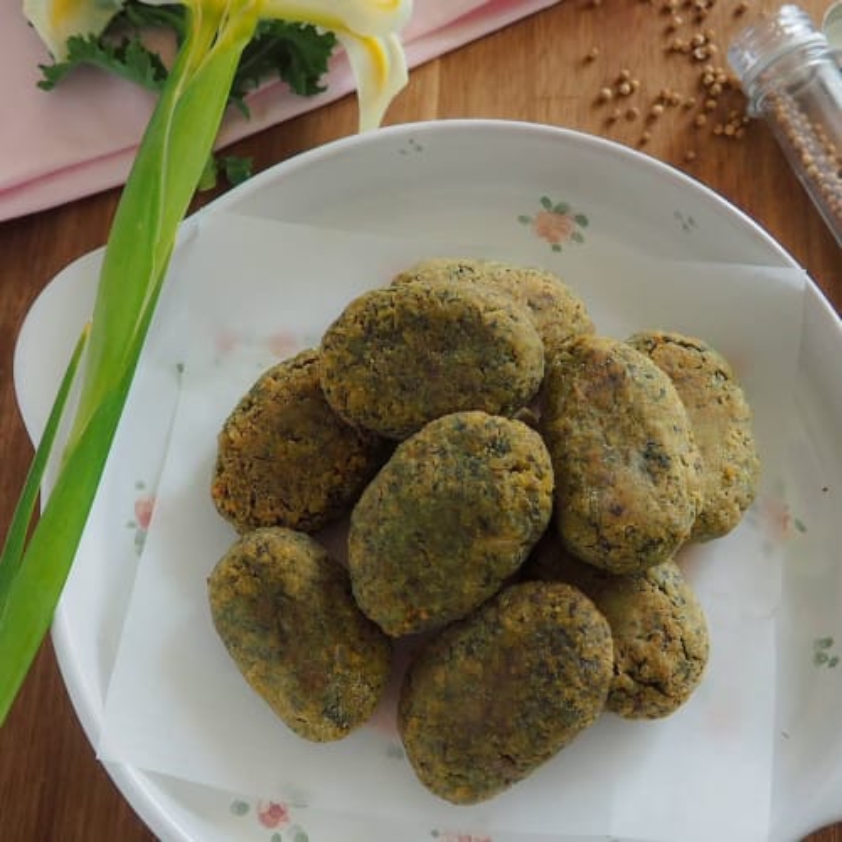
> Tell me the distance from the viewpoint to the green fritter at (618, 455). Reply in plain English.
Estimated at 48.9 centimeters.
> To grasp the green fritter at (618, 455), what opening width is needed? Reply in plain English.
I'd estimate 4.4 centimeters.
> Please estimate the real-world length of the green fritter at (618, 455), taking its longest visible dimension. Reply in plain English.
Around 7.4 centimeters long.
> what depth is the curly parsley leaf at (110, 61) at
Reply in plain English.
59.6 centimeters, roughly.
